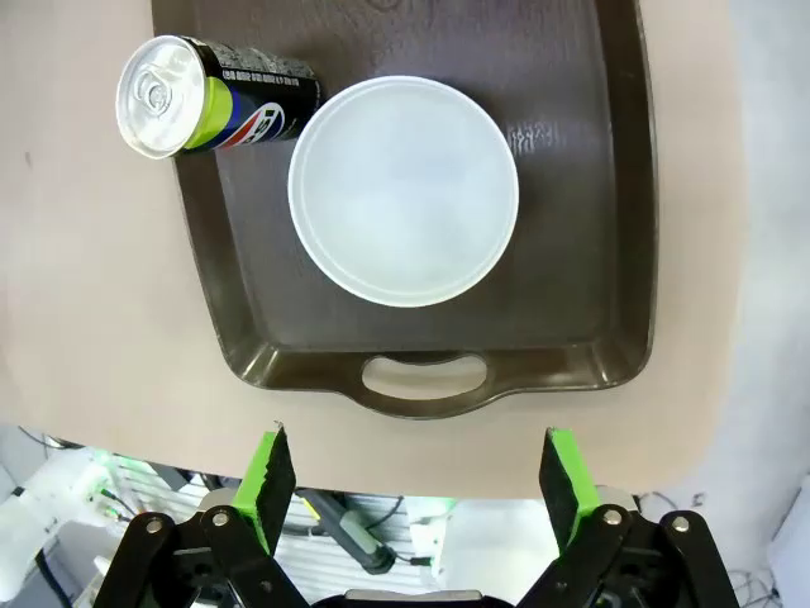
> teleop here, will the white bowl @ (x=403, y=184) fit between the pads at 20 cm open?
yep
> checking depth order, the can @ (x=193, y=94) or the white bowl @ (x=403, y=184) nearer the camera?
the can
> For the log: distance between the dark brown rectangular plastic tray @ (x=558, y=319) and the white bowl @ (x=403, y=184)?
12.5 cm
